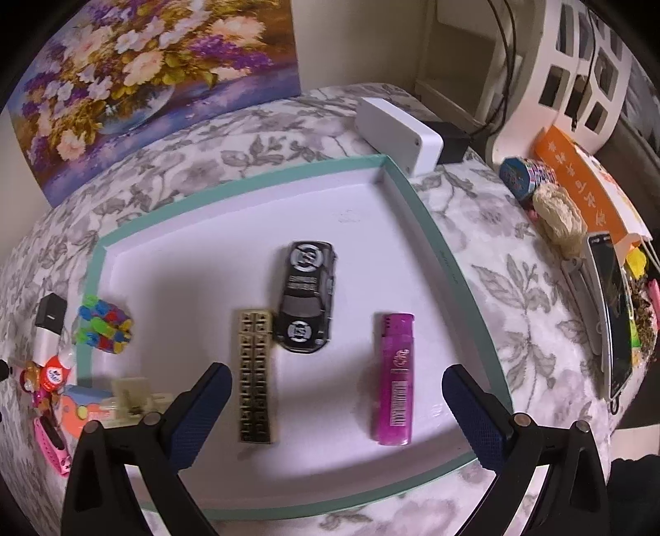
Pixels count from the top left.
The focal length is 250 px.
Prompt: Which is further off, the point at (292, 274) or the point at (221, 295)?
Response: The point at (221, 295)

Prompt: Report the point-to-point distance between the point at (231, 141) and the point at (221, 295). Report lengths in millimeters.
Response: About 216mm

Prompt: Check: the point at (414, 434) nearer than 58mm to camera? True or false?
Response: False

